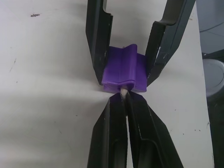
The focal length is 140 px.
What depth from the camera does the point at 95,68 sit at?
0.093 meters

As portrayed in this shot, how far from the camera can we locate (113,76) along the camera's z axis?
0.090 m

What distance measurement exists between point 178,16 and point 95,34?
47 mm

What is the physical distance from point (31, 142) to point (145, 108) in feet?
0.268

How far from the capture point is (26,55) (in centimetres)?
11.3

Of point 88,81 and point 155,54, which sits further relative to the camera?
point 88,81

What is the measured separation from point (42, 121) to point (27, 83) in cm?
3.2

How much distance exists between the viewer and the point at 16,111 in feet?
0.325

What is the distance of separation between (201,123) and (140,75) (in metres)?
0.075

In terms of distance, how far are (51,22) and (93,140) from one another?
115mm

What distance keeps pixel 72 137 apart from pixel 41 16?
0.113m

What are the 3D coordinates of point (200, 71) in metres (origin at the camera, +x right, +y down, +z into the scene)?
(0.088, -0.012, 0.136)

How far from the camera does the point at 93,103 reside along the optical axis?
4.27 inches

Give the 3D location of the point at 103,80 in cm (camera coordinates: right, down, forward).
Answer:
(-0.6, -0.2, 9.0)

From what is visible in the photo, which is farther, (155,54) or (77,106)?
(77,106)

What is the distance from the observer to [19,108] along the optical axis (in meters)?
0.100

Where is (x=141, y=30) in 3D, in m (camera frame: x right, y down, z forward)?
(0.030, -0.054, 0.141)

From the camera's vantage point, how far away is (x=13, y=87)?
0.104 metres

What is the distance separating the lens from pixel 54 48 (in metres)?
0.118

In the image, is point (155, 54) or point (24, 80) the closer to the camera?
point (155, 54)

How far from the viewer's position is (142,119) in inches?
2.59
